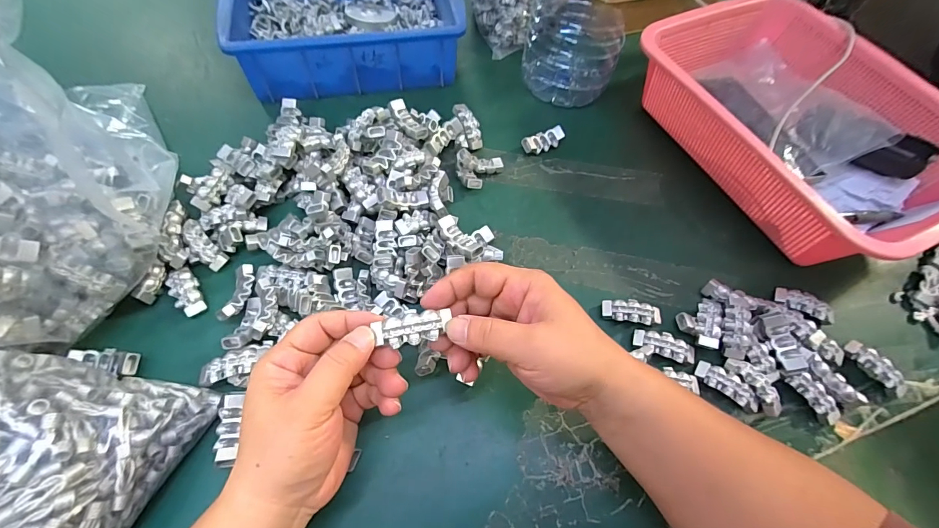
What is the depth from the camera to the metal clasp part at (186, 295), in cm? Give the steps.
Edges: (176, 269), (193, 317)
True size across the view: about 4.1 cm
Apparent size = sqrt((193 - 176)^2 + (317 - 269)^2) = 51 px
Focal length: about 400 px
Distance from the camera = focal length * true size / apparent size = 400 * 4.1 / 51 = 32.2 cm
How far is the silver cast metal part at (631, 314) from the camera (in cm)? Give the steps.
Edges: (601, 307), (661, 316)
True size across the view: about 5.1 cm
Apparent size = sqrt((661 - 601)^2 + (316 - 307)^2) = 61 px
Distance from the camera = focal length * true size / apparent size = 400 * 5.1 / 61 = 33.4 cm
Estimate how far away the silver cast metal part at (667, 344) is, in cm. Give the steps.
Edges: (633, 333), (694, 356)
True size across the view: about 5.3 cm
Apparent size = sqrt((694 - 633)^2 + (356 - 333)^2) = 65 px
Distance from the camera = focal length * true size / apparent size = 400 * 5.3 / 65 = 32.6 cm
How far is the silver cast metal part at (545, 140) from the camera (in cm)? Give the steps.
Edges: (523, 149), (564, 133)
True size across the view: about 4.8 cm
Apparent size = sqrt((564 - 523)^2 + (149 - 133)^2) = 44 px
Distance from the camera = focal length * true size / apparent size = 400 * 4.8 / 44 = 43.6 cm
